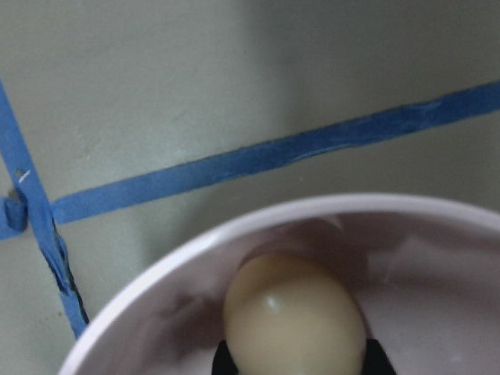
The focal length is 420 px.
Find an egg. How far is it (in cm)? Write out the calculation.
Location: (293, 325)
Edges: (225, 333), (364, 333)
Size in the image = 364 - 225 = 139 px
Physical size ~ 4.4 cm
Depth = focal length * physical size / size in the image = 420 * 4.4 / 139 = 13.3 cm
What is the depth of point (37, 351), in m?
0.166
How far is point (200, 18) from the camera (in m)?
0.139
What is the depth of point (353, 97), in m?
0.145
